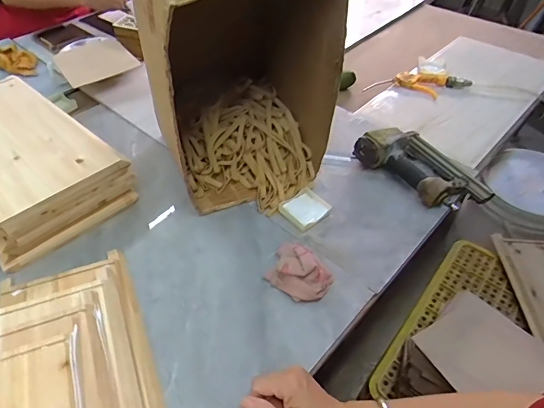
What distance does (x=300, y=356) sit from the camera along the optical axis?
1.865ft

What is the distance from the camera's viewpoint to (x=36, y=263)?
63.4 centimetres

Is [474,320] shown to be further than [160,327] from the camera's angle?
Yes

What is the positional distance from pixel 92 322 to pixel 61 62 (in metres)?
0.764

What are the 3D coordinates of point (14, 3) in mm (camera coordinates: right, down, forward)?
(-766, -599, 1112)

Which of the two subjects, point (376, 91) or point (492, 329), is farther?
point (376, 91)

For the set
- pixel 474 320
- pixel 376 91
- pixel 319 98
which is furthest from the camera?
pixel 376 91

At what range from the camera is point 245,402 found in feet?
1.517

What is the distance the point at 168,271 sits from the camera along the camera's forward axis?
0.647 meters

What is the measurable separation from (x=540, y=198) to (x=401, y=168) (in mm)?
690

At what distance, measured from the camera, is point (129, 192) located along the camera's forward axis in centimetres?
73.1

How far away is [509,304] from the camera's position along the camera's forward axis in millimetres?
1063

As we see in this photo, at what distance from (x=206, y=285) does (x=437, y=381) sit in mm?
457

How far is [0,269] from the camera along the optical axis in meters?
0.616

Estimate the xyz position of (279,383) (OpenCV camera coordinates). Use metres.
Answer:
(0.008, 0.211, 0.465)

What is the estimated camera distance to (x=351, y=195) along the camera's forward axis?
78.4 cm

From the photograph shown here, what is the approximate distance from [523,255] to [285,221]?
75.3 centimetres

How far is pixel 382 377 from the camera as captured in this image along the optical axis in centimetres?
92.2

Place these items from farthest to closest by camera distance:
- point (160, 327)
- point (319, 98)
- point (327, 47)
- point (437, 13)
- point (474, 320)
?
point (437, 13), point (474, 320), point (319, 98), point (327, 47), point (160, 327)

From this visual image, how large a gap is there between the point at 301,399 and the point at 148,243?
0.376 meters

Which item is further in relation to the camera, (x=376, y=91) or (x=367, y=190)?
(x=376, y=91)

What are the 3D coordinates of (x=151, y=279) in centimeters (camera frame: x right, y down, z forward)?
(-19.8, 12.5, 63.4)

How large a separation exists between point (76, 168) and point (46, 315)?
0.825 feet
